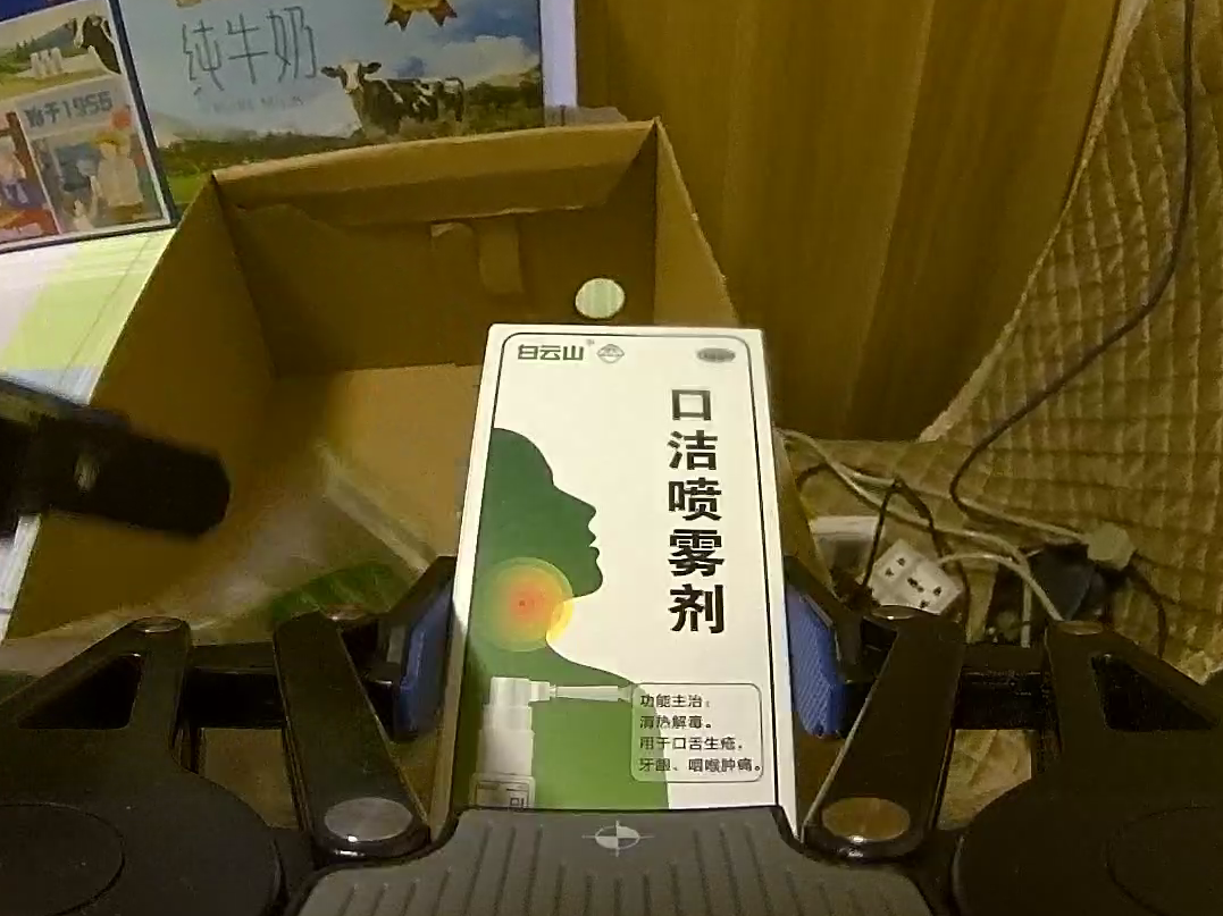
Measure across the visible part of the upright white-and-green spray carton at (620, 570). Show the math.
Physical span ≈ 5.0 cm
Opposite edges: (455, 565), (782, 575)
Span in the image = √((782 − 455)² + (575 − 565)²) = 327 px
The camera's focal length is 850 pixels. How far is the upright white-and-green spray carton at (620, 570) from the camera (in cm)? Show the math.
Distance from the camera = focal length × physical span / span in the image = 850 × 5.0 / 327 = 13.0 cm
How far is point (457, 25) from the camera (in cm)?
48.2
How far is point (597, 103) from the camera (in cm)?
67.5
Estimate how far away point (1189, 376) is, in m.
0.53
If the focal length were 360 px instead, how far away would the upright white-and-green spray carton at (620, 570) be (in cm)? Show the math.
Distance from the camera = focal length × physical span / span in the image = 360 × 5.0 / 327 = 5.5 cm
